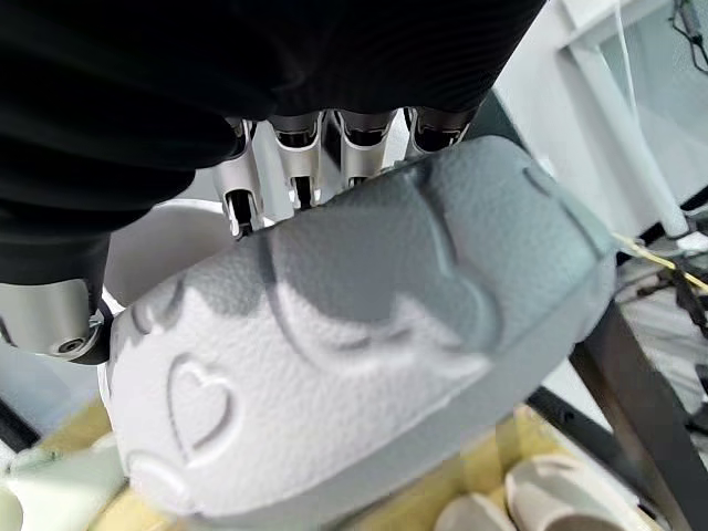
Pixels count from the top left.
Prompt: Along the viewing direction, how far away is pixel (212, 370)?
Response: 80mm.

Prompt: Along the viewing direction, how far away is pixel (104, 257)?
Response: 86mm.

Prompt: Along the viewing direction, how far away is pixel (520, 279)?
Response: 70mm.

